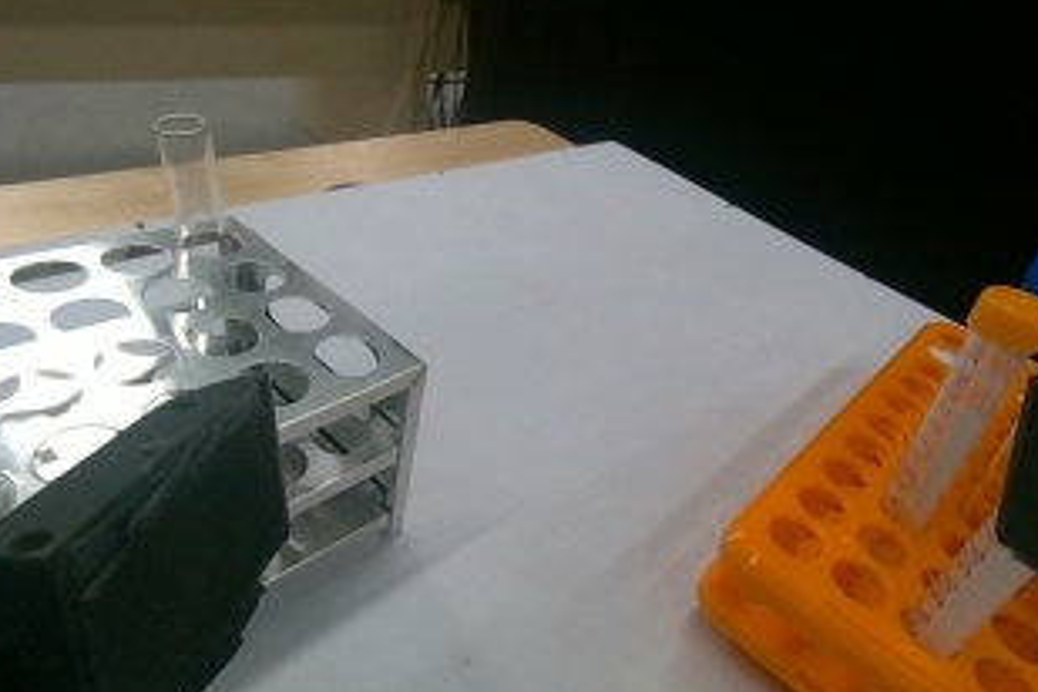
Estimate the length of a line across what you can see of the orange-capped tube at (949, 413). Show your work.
True span: about 8.2 cm
Opposite edges: (887, 508), (1030, 293)
Apparent span = sqrt((1030 - 887)^2 + (508 - 293)^2) = 258 px
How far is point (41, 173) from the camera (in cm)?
168.1
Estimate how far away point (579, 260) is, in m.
0.448
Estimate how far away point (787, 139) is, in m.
1.185
